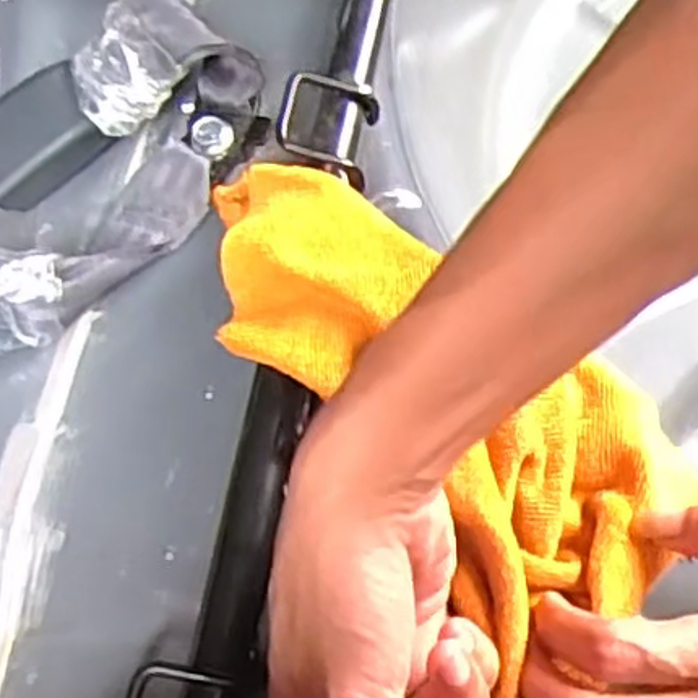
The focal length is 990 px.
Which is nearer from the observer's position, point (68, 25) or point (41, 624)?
point (41, 624)

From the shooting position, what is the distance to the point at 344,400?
326mm

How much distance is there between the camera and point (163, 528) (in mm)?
449

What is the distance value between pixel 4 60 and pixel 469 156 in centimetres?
35.4

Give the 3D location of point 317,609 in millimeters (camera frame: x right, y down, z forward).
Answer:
(-10, 85, 328)

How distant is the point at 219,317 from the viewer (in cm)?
48.4

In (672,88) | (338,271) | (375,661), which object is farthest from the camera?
(338,271)

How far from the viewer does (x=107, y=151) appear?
0.517 metres

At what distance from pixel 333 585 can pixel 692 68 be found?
0.193 metres

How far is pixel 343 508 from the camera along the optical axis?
0.334 metres

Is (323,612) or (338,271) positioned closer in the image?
(323,612)

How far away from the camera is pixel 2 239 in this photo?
0.520 meters

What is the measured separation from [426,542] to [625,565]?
95 mm

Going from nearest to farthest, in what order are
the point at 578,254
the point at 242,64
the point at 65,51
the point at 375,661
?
the point at 578,254 → the point at 375,661 → the point at 242,64 → the point at 65,51

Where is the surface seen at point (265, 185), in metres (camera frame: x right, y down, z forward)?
(-0.040, -0.078, 0.472)

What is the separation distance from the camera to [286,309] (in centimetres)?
43.9

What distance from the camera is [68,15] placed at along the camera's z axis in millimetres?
568

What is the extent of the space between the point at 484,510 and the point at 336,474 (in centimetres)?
8.0

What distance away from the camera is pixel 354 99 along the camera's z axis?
0.488 metres

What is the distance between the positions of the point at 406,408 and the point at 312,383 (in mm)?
103

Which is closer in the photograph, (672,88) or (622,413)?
(672,88)

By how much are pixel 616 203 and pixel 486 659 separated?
0.568 feet

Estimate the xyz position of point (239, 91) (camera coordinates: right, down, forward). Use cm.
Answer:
(-5.8, -13.5, 51.4)
